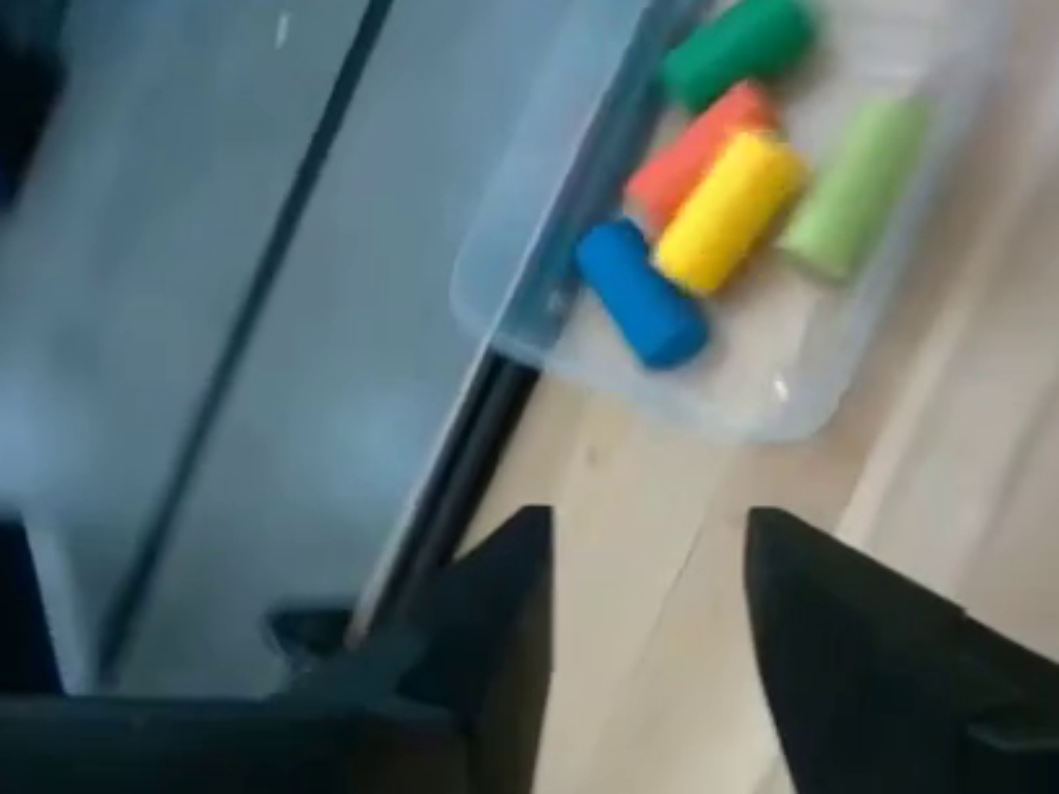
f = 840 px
[INFO] est. length of the yellow block (inches): 2.5
[INFO] the yellow block width (inches): 1.2
[INFO] the yellow block camera depth (inches): 12.3
